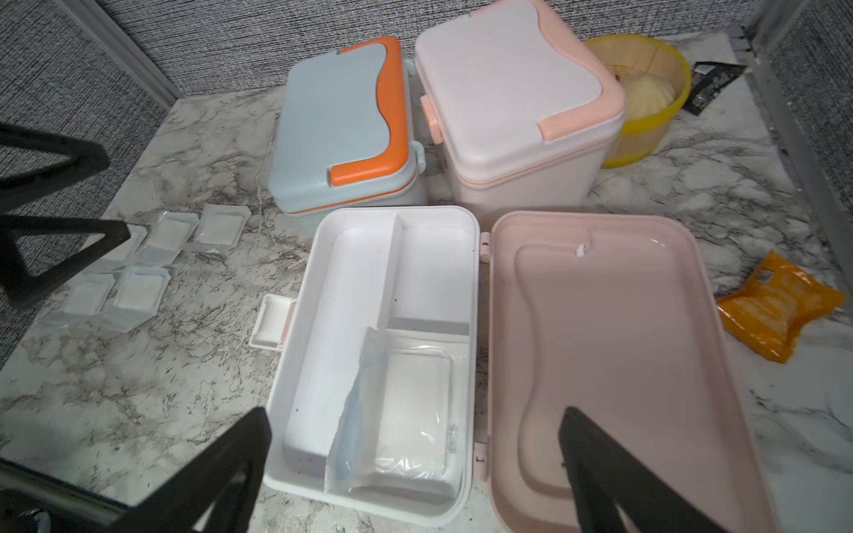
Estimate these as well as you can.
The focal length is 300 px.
Give the lateral move that would center the gripper on the orange wrapper at pixel column 759, row 317. [mm]
=> For the fingers to line up with the orange wrapper at pixel column 759, row 317, the hand should shift 327 mm to the right.
